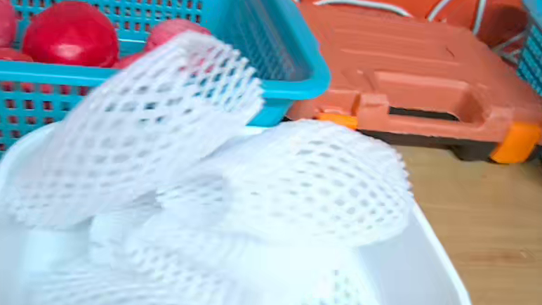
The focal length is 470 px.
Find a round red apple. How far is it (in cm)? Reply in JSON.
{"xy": [71, 33], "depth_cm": 36.4}
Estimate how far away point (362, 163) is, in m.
0.237
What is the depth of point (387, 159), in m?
0.255
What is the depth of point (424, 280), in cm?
26.4
